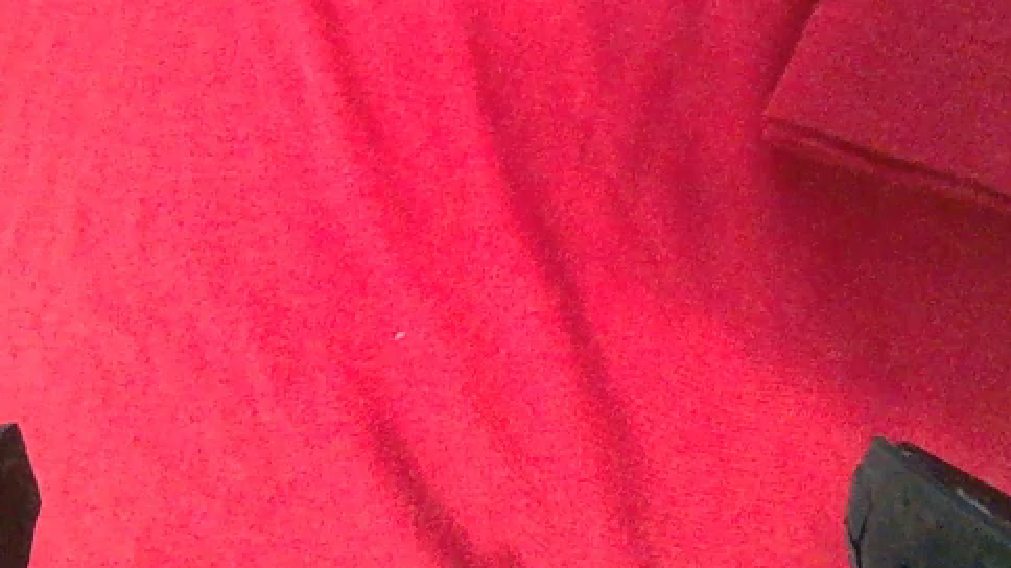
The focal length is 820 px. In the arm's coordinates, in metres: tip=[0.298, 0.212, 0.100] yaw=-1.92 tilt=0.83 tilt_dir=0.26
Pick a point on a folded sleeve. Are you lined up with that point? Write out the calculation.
Folded sleeve: at (982, 11)
Spot straight below the gripper: (688, 442)
Error right in the picture ≈ 0.059 m
Error up in the picture ≈ 0.077 m
Picture right, in the arm's axes = (cos(yaw), sin(yaw)) = (cos(-1.92), sin(-1.92)) = (-0.342, -0.940)
Picture up, in the arm's axes = (-sin(yaw), cos(yaw)) = (0.940, -0.342)
Move = error right × picture right + error up × picture up = 0.059 × (-0.342, -0.940) + 0.077 × (0.940, -0.342) = (0.052, -0.082) m
New position = tip + move = (0.298, 0.212) + (0.052, -0.082) = (0.350, 0.130) m
Distance to move = √(0.052² + (-0.082)²) = 0.097 m
Lined up (within 0.02 m)? 0.097 ≥ 0.02, so no
